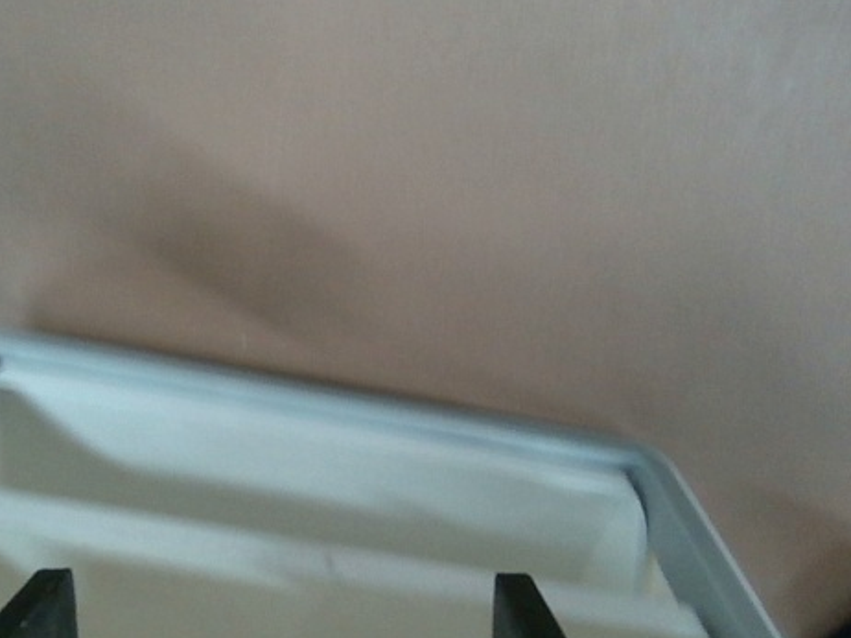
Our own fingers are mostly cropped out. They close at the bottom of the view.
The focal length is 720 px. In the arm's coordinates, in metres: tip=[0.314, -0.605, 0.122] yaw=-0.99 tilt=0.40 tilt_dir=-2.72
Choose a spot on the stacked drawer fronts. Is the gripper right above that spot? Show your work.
Stacked drawer fronts: pixel (286, 565)
Where the gripper would land: (324, 346)
Error right in the image ≈ -0.006 m
Error up in the image ≈ -0.024 m
Image right, in the arm's axes = (cos(yaw), sin(yaw)) = (cos(-0.99), sin(-0.99)) = (0.549, -0.836)
Image up, in the arm's axes = (-sin(yaw), cos(yaw)) = (0.836, 0.549)
Move = error right · image right + error up · image up = -0.006 · (0.549, -0.836) + (-0.024) · (0.836, 0.549) = (-0.023, -0.008) m
Goal = tip + move = (0.314, -0.605) + (-0.023, -0.008) = (0.291, -0.613) m
Length of the move = √((-0.023)² + (-0.008)²) = 0.024 m
Lined up (within 0.02 m)? 0.024 ≥ 0.02, so no
